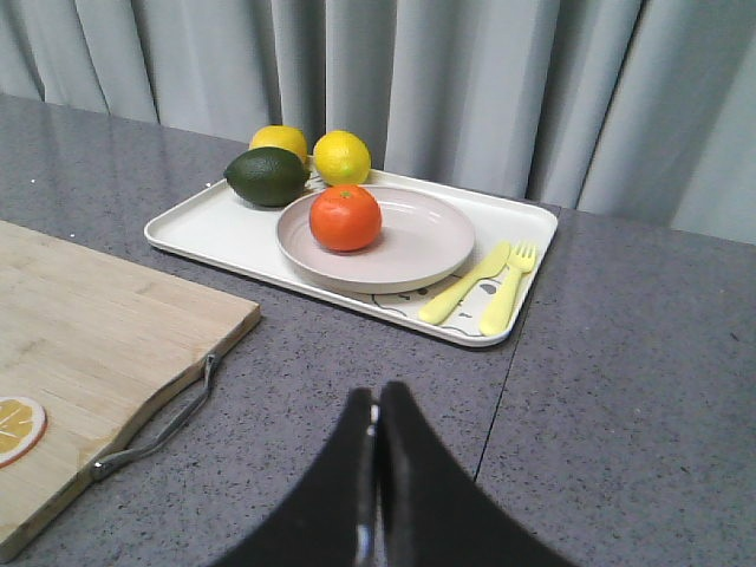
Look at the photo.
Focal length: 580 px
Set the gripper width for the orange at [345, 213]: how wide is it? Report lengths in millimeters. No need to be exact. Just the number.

70

